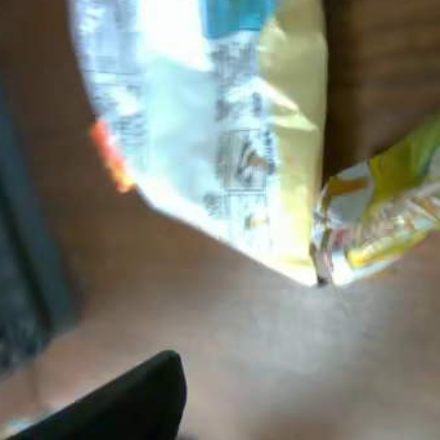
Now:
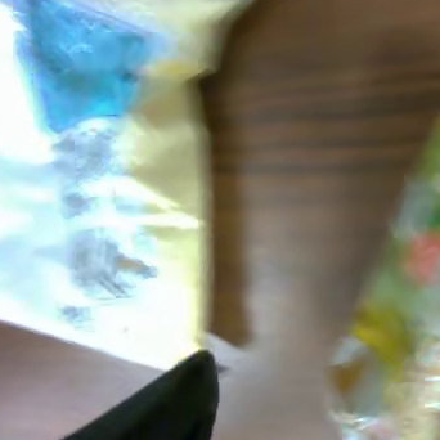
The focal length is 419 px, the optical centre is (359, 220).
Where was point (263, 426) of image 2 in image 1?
[358, 348]
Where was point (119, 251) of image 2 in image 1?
[251, 149]
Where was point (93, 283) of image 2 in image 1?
[229, 176]
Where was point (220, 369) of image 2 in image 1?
[325, 287]
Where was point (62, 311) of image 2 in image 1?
[203, 198]
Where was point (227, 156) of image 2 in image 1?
[346, 72]
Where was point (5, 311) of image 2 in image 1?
[164, 196]
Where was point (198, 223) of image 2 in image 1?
[314, 127]
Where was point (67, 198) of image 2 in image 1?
[216, 103]
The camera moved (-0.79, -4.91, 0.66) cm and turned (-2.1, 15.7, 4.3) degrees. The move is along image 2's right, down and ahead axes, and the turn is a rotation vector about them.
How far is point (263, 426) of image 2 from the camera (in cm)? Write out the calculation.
Match in image 1: (358, 348)
Lens distortion: small
With the camera's turn undone = (358, 348) rotated by (2.1, -15.7, -4.3) degrees = (250, 340)
Disparity in y = 340 - 426 = -86 px
Pixels from centre = 340 - 220 = 120 px
Depth = (focal length × move down - pixels from centre × move ahead) / disparity = (419 × (-4.91) - 120 × 0.66) / (-86) = (-2057.29 - 79.2) / (-86) = -2136.49 / (-86) = 24.8 cm
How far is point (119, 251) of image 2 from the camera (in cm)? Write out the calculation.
Match in image 1: (251, 149)
Lens distortion: small
With the camera's turn undone = (251, 149) rotated by (2.1, -15.7, -4.3) degrees = (108, 137)
Disparity in y = 137 - 251 = -114 px
Pixels from centre = 137 - 220 = -83 px
Depth = (focal length × move down - pixels from centre × move ahead) / disparity = (419 × (-4.91) - (-83) × 0.66) / (-114) = (-2057.29 - (-54.78)) / (-114) = -2002.51 / (-114) = 17.6 cm
